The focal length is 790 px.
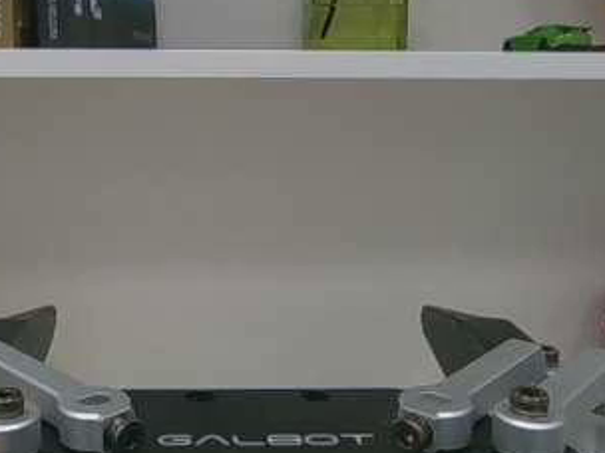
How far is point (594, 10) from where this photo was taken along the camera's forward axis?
0.803m

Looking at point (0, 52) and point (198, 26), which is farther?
point (198, 26)

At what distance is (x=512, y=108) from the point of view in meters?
0.804

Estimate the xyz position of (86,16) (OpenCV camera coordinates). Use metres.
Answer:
(-0.158, -0.153, 0.548)

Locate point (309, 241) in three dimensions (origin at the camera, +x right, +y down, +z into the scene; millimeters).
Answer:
(5, 14, 788)

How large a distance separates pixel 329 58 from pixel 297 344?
1.226 feet

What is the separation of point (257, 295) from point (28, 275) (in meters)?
0.224

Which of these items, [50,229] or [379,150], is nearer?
[50,229]

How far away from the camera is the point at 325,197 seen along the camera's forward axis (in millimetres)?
782

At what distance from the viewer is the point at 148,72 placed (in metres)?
0.489

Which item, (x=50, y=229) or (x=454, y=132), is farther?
(x=454, y=132)

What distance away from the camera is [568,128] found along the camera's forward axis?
821 mm

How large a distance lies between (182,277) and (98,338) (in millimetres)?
102

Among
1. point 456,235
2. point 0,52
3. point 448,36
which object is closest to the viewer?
point 0,52

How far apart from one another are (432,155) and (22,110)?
402 millimetres

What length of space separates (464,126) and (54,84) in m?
0.403

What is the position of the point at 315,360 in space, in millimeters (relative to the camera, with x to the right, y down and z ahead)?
(10, 133, 814)

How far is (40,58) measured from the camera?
0.472 metres

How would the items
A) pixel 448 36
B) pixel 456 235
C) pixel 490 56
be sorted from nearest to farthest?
1. pixel 490 56
2. pixel 448 36
3. pixel 456 235

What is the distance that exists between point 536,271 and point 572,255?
4.1 centimetres

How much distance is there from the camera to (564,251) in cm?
84.7

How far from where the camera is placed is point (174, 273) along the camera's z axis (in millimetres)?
766

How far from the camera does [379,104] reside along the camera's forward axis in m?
0.775
